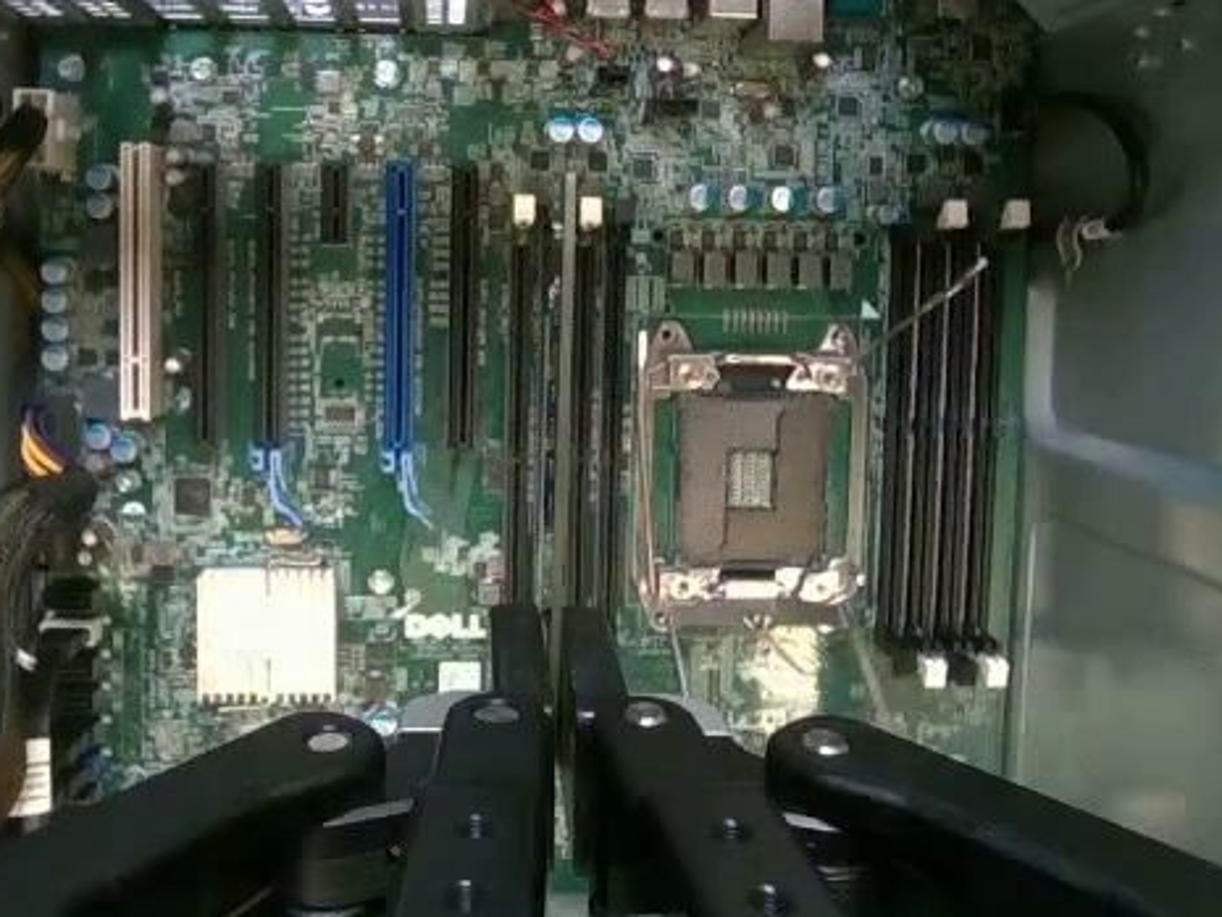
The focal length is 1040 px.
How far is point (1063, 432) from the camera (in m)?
0.326
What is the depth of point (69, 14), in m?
0.313
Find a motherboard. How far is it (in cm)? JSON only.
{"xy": [624, 319], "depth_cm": 33.6}
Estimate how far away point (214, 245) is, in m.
0.325
